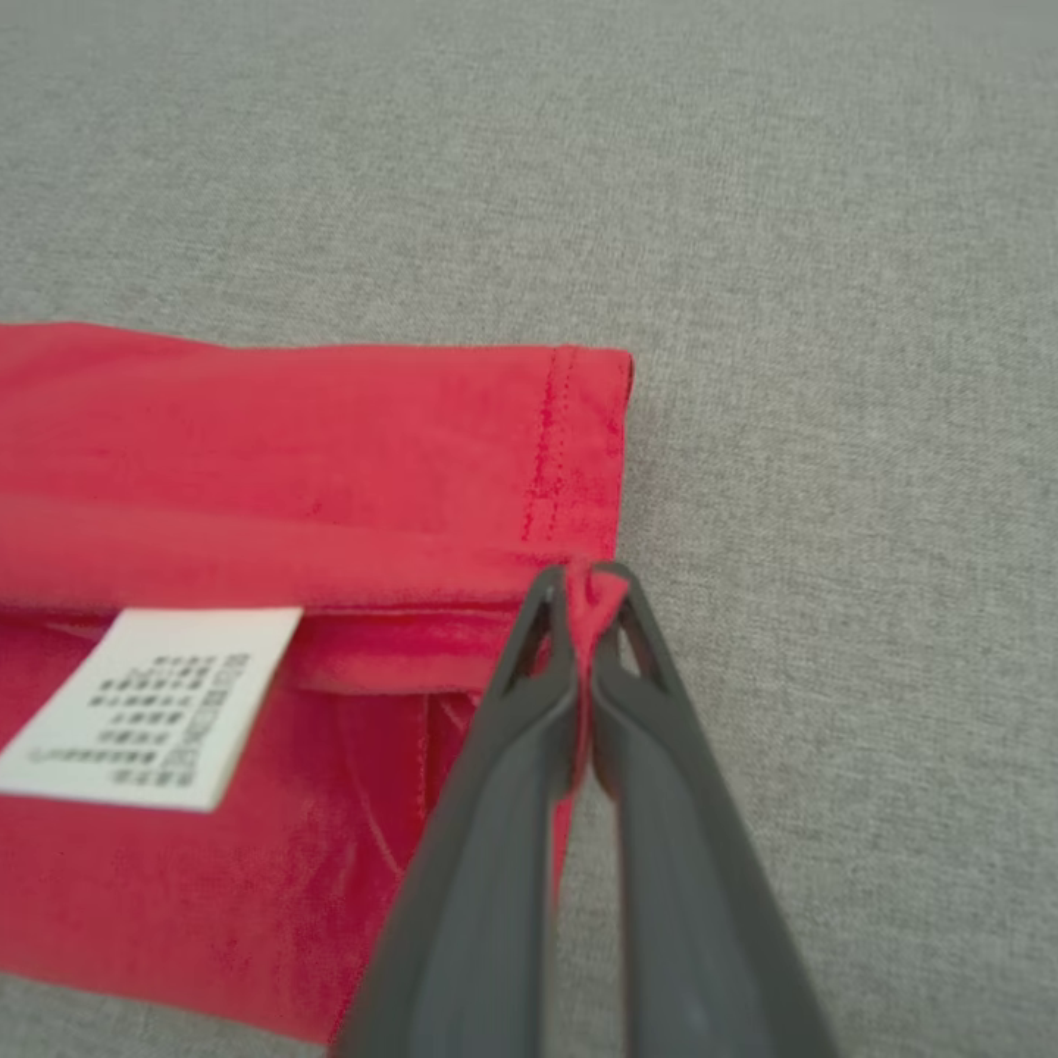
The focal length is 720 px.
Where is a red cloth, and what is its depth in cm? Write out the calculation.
Position in the image: (266, 453)
Opposite edges: (75, 985), (123, 333)
Size in pixels = sqrt((123 - 75)^2 + (985 - 333)^2) = 654 px
Real size: about 14.1 cm
Depth = focal length * real size / size in pixels = 720 * 14.1 / 654 = 15.5 cm
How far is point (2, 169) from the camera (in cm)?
22.0
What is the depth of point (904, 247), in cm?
20.0
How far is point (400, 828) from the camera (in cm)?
12.9
